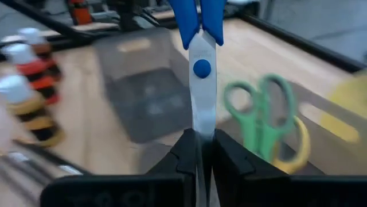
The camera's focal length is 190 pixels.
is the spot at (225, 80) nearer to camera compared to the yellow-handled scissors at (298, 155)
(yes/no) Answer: No.
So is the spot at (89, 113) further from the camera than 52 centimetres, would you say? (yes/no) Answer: No.
